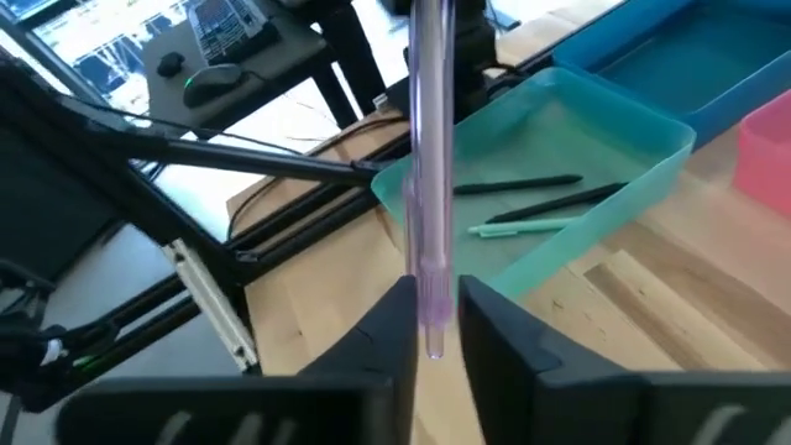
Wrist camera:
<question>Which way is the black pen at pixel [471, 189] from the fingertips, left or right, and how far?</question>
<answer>Right: 7 centimetres.</answer>
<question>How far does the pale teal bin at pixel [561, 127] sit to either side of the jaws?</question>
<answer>Right: 18 centimetres.</answer>
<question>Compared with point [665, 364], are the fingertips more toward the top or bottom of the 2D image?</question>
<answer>Top.</answer>
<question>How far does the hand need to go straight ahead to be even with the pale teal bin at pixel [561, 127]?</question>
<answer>40 centimetres.</answer>
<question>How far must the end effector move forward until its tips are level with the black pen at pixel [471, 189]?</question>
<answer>35 centimetres.</answer>
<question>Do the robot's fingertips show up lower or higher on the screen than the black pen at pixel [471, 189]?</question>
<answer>Lower.</answer>
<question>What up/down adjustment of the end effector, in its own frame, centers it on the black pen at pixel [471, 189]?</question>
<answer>Down: 7 centimetres.</answer>
